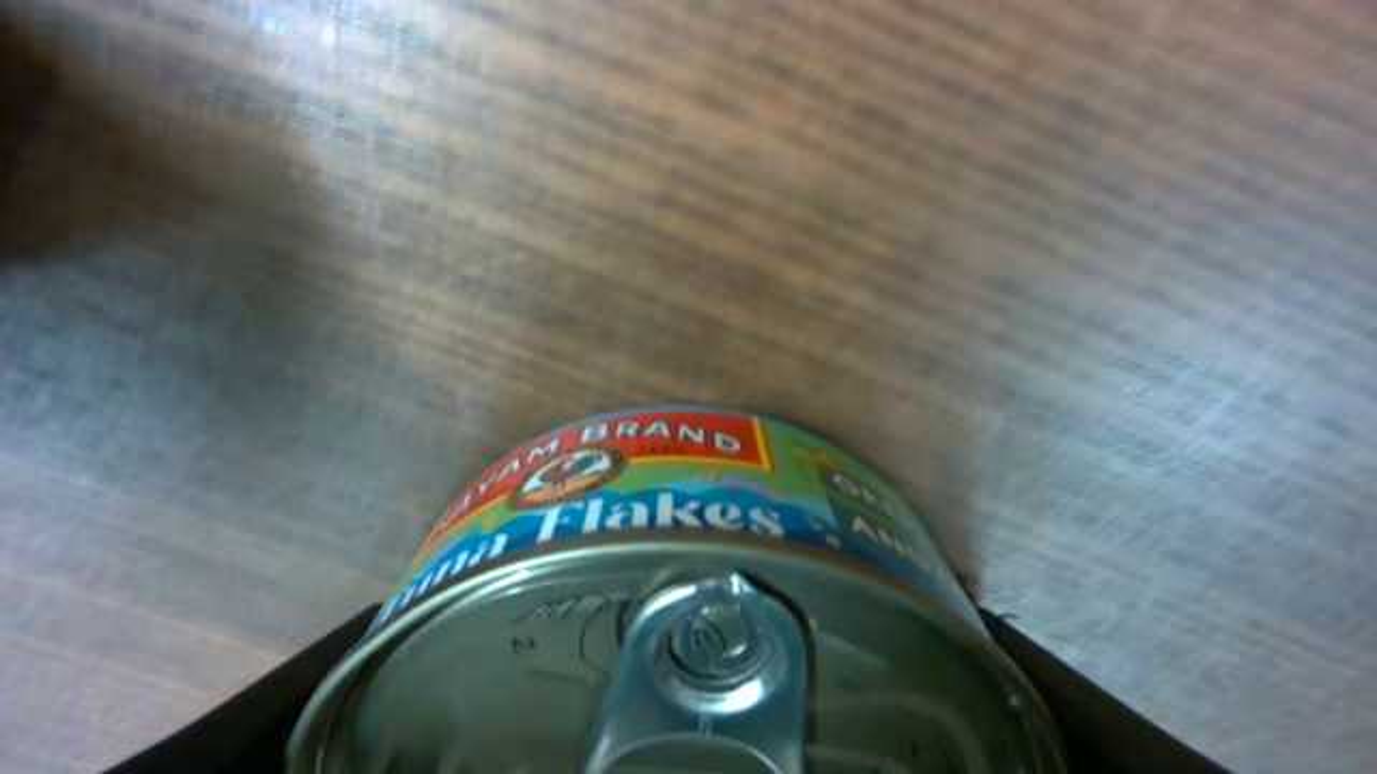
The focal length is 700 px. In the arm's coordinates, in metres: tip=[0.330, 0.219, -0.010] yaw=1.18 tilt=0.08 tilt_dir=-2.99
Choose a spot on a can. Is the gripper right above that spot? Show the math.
Can: at (680, 605)
Spot straight below the gripper: (681, 624)
Error right in the picture: about 0.001 m
Error up in the picture: about 0.025 m
Picture right, in the arm's axes = (cos(yaw), sin(yaw)) = (cos(1.18), sin(1.18)) = (0.381, 0.925)
Picture up, in the arm's axes = (-sin(yaw), cos(yaw)) = (-0.925, 0.381)
Move = error right * picture right + error up * picture up = 0.001 * (0.381, 0.925) + 0.025 * (-0.925, 0.381) = (-0.023, 0.010) m
Goal = tip + move = (0.330, 0.219) + (-0.023, 0.010) = (0.307, 0.229) m
Distance to move = sqrt((-0.023)^2 + 0.010^2) = 0.025 m
Lined up (within 0.02 m)? 0.025 >= 0.02, so no
